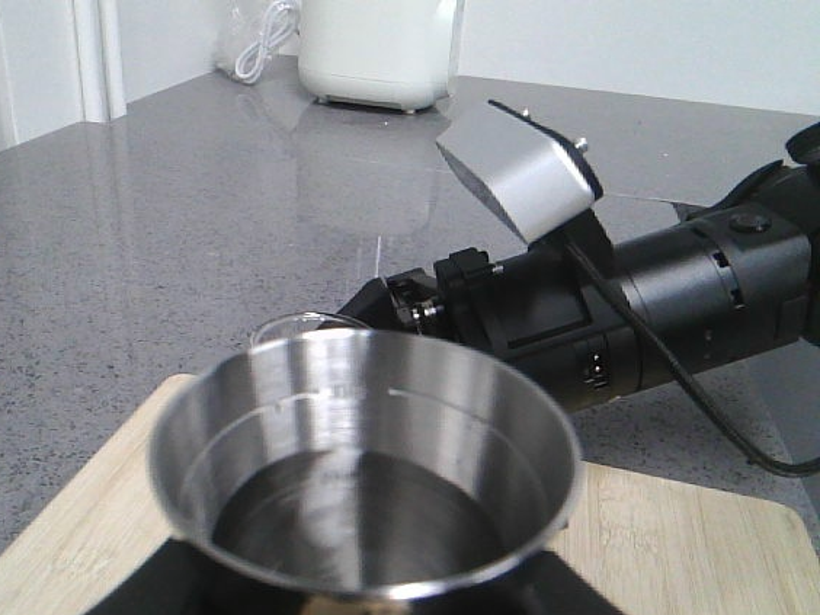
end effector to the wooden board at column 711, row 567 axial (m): 0.11
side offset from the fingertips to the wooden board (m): 0.13 to the right
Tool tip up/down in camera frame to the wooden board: down
